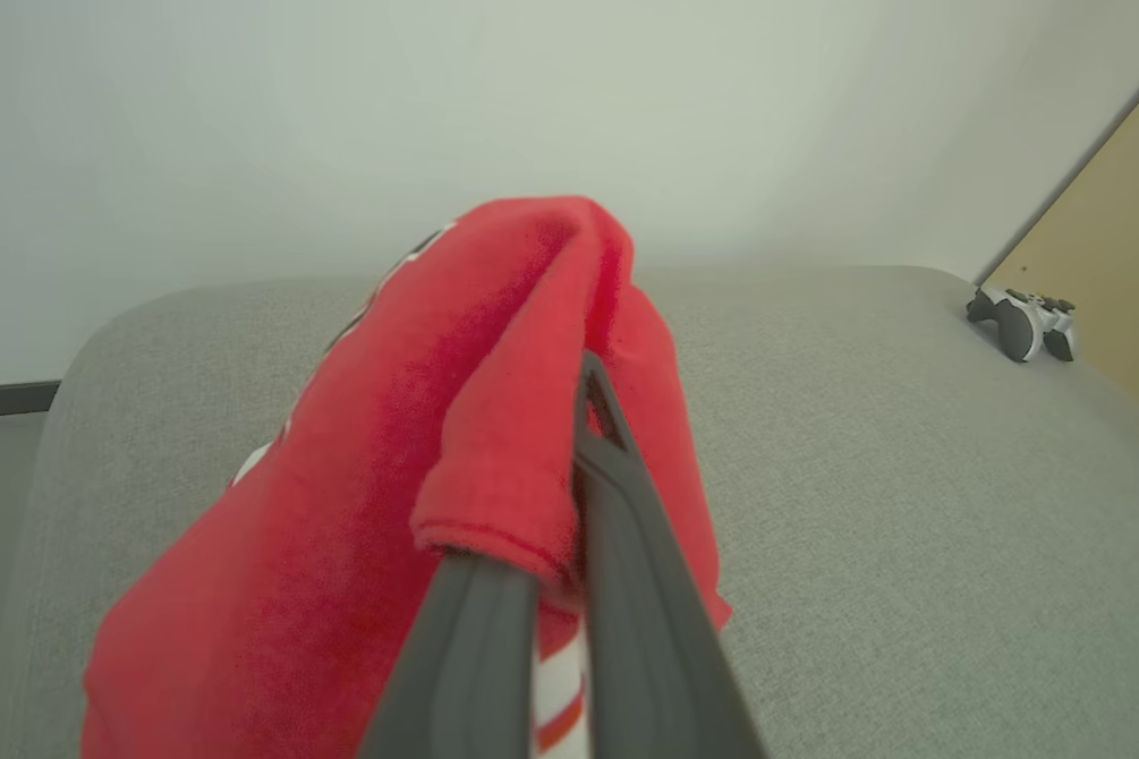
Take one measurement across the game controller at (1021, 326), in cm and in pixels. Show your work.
Physical span ≈ 11.5 cm
Opposite edges: (967, 319), (1073, 334)
Span in pixels = √((1073 − 967)² + (334 − 319)²) = 107 px
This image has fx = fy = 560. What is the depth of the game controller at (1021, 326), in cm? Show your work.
Distance = focal length × physical span ÷ span in pixels = 560 × 11.5 ÷ 107 = 60.2 cm
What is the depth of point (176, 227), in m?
0.599
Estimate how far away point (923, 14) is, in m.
0.606
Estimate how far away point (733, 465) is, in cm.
38.2
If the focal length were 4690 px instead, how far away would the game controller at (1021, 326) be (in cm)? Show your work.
Distance = focal length × physical span ÷ span in pixels = 4690 × 11.5 ÷ 107 = 504.1 cm
